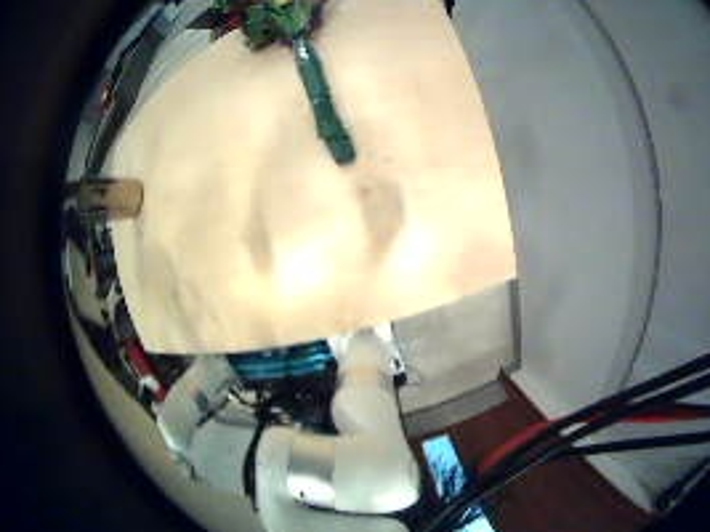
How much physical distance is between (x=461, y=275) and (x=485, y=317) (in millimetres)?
937

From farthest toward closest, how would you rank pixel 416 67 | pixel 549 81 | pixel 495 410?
pixel 495 410
pixel 416 67
pixel 549 81

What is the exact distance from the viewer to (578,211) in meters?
0.142

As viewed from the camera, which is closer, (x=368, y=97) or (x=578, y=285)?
(x=578, y=285)

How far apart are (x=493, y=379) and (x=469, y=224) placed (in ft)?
4.764

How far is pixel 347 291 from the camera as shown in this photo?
367mm

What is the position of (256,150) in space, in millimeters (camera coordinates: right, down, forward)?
(-196, -200, 330)

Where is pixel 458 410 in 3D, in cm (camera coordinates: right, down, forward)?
(62.9, 105.6, 111.7)

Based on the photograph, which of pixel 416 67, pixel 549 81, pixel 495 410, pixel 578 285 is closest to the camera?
pixel 549 81

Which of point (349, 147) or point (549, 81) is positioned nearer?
point (549, 81)

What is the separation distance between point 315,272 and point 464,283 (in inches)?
10.93

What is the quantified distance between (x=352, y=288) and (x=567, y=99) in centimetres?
43.6

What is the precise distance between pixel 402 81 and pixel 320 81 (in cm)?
15.6

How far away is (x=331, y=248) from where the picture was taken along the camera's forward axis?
0.353m

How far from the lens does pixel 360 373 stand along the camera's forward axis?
0.958 ft

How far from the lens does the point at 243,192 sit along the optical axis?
34.9 centimetres

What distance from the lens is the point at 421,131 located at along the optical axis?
292 millimetres

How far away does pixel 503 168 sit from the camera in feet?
0.994

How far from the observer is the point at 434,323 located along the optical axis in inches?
41.43

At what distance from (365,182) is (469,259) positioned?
0.240 m

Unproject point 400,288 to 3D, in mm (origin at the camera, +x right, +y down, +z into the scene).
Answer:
(80, 42, 357)

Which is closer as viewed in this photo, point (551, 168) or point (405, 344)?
point (551, 168)

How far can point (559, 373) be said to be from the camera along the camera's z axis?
0.234m
